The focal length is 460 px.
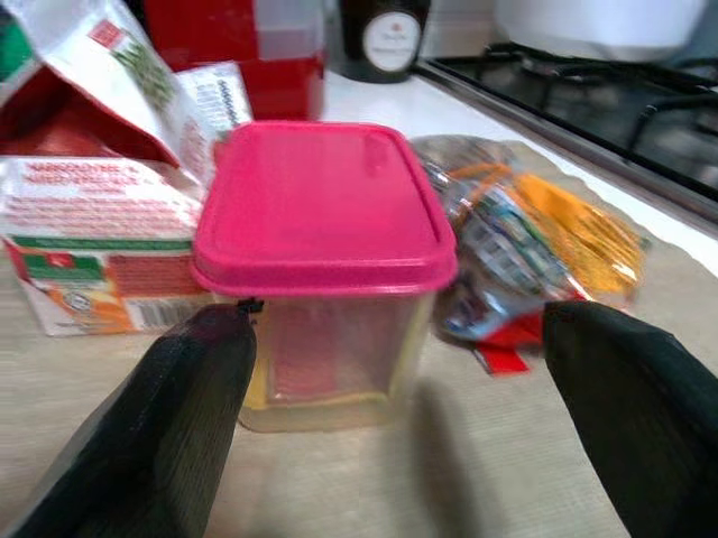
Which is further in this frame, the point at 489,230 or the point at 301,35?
the point at 301,35

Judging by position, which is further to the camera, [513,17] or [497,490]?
[513,17]

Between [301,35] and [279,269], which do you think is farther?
[301,35]

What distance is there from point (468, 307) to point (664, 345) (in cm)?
7.8

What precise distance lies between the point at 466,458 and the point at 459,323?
42 mm

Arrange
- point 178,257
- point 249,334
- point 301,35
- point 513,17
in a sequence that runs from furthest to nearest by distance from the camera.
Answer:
point 513,17
point 301,35
point 178,257
point 249,334

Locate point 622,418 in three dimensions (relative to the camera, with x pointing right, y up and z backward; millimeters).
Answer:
(41, -23, -73)

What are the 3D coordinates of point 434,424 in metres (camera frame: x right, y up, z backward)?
(0.022, -0.047, -0.143)

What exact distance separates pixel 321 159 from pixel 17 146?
0.08 metres

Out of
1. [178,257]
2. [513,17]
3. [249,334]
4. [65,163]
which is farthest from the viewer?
[513,17]

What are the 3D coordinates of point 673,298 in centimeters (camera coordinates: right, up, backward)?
(14.3, -1.1, -21.0)

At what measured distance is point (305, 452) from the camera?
13.2 cm

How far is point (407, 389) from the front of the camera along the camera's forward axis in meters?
0.14

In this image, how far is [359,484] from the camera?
126 millimetres

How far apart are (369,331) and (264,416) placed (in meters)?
0.04

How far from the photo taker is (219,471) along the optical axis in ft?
0.27

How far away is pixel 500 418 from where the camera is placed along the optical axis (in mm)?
147

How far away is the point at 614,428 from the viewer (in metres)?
0.07

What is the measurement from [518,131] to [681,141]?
0.12m

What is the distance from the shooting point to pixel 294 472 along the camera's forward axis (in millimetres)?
127

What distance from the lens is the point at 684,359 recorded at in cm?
6.7

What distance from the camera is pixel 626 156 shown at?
1.005 ft

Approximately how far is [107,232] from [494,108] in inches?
14.26
